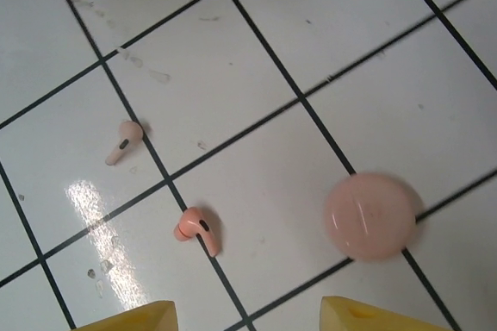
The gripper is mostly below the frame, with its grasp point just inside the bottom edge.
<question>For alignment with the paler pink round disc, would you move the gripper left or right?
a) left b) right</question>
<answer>b</answer>
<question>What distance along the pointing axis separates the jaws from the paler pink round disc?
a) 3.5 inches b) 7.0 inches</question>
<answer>a</answer>
